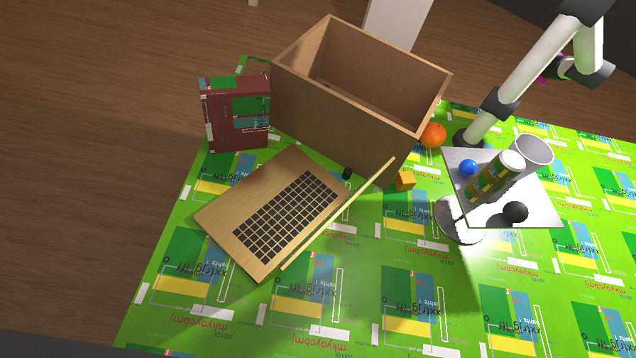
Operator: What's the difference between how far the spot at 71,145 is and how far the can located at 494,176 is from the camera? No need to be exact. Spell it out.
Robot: one thousand millimetres
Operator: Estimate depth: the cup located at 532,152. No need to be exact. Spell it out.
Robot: seven hundred fifty-eight millimetres
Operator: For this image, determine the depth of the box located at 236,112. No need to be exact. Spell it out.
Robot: seven hundred seventy-six millimetres
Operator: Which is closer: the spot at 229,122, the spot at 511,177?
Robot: the spot at 511,177
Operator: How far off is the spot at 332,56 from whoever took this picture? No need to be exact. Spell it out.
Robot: one thousand thirty-eight millimetres
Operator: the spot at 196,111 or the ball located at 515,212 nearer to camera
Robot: the ball located at 515,212
